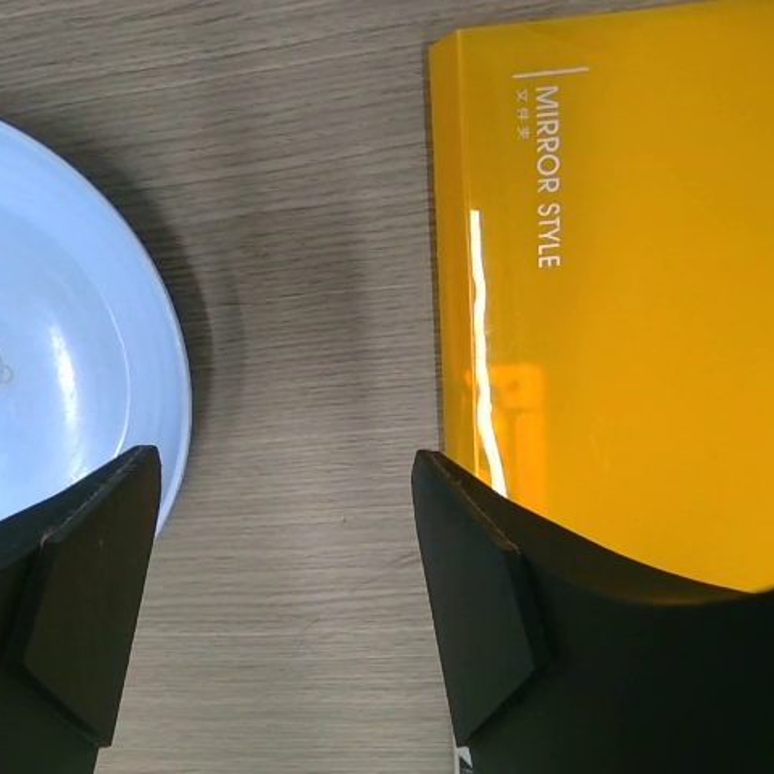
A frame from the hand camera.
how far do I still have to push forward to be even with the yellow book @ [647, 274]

2.7 inches.

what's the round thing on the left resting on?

it's resting on a wood-grain tabletop.

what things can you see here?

a light blue dish, a yellow folder, a wood-grain table and black gripper jaws

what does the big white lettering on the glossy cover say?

mirror style

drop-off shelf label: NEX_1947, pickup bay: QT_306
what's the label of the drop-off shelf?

NEX_1947

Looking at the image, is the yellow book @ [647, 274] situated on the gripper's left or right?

Right.

